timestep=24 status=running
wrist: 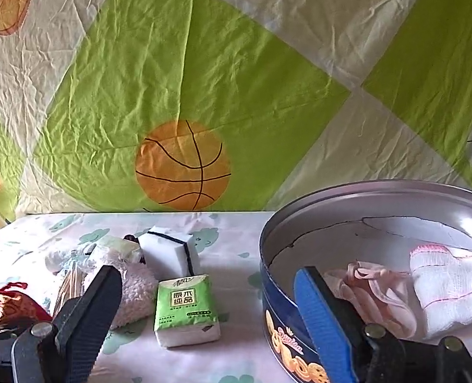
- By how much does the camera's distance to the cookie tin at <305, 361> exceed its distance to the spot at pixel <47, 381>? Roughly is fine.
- Roughly 11 cm.
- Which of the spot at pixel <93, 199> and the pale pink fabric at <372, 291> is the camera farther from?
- The spot at pixel <93, 199>.
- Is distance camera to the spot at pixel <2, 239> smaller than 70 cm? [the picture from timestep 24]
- Yes.
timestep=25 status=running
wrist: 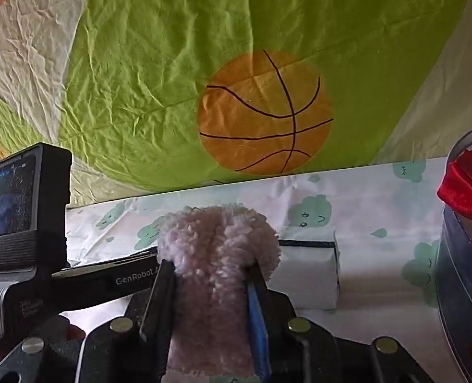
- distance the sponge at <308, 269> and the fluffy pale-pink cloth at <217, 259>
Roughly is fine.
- Roughly 8 cm.
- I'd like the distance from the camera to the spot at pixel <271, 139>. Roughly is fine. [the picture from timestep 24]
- Roughly 39 cm.
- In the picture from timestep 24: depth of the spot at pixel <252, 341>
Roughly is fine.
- Roughly 22 cm.
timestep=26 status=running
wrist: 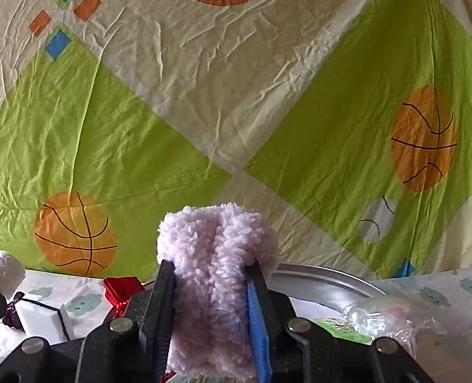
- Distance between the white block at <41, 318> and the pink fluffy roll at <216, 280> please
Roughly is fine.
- Roughly 26 cm.
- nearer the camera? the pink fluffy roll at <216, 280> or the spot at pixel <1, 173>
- The pink fluffy roll at <216, 280>.
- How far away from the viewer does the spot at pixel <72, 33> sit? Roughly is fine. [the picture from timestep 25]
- Roughly 28 cm.
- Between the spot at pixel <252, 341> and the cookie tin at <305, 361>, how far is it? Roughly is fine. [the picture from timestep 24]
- Roughly 7 cm.
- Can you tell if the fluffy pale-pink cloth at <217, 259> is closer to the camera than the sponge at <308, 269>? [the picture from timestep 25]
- Yes.
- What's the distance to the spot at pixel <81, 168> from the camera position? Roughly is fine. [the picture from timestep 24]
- Roughly 46 cm.
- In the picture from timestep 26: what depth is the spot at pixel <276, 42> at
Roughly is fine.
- Roughly 36 cm.
